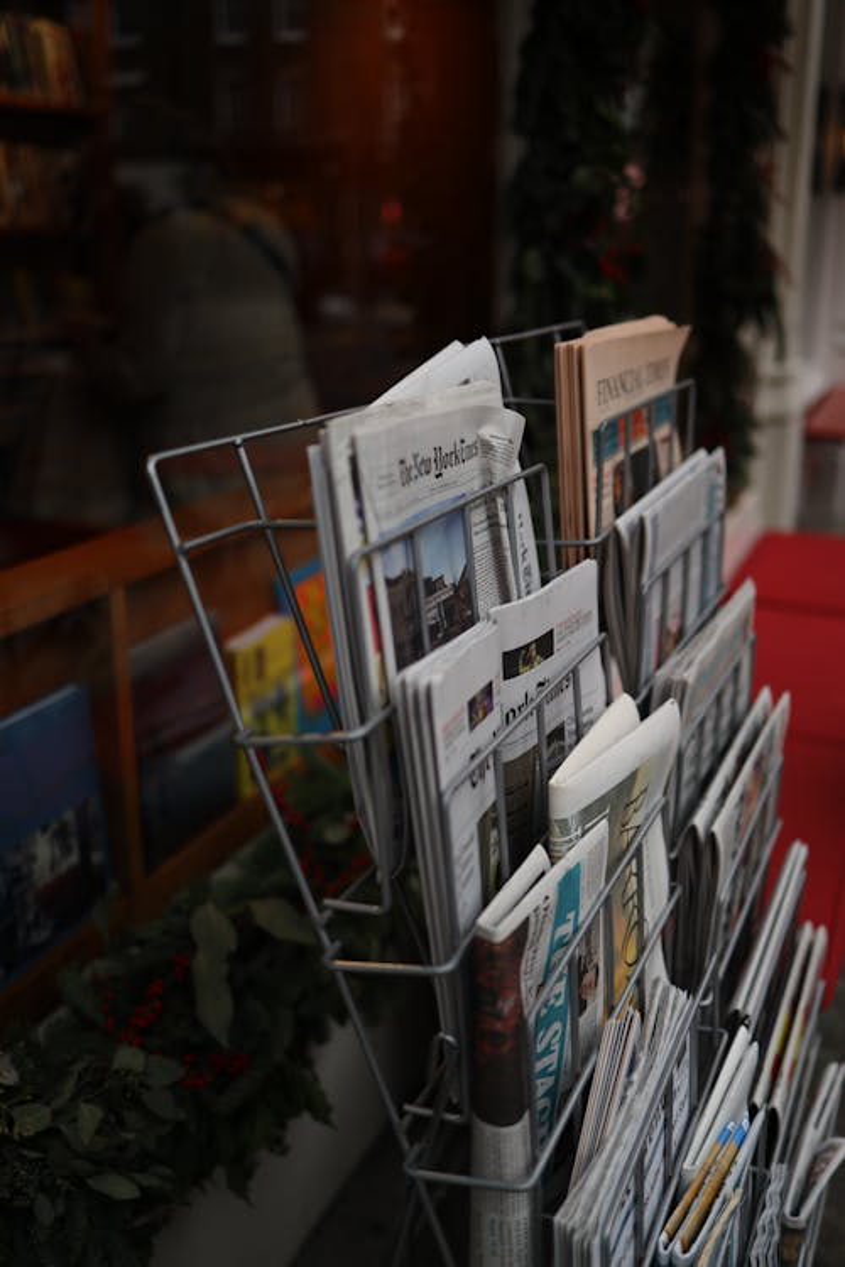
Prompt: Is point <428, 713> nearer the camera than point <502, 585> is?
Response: yes

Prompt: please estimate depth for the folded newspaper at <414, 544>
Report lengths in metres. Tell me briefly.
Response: Looking through the camera, the folded newspaper at <414, 544> is about 1.18 metres away.

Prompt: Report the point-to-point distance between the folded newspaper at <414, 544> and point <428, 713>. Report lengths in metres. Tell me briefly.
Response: Point <428, 713> lies at a distance from the folded newspaper at <414, 544> of about 0.12 metres.

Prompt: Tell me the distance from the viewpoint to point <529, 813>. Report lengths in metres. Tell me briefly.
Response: Point <529, 813> sits 1.30 metres from the camera.

